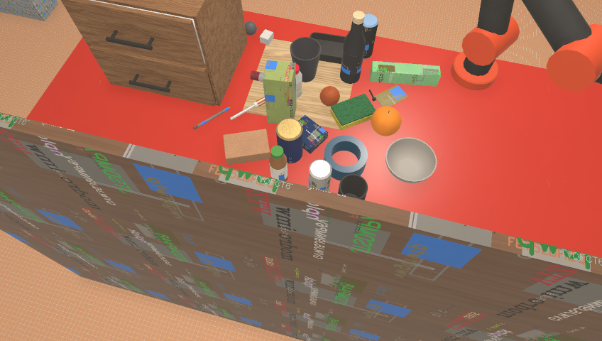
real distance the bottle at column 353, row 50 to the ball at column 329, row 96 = 5 in
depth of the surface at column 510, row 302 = 25 in
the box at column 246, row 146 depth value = 45 in
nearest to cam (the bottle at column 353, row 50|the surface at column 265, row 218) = The surface at column 265, row 218
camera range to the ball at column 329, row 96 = 47 in
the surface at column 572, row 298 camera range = 22 in
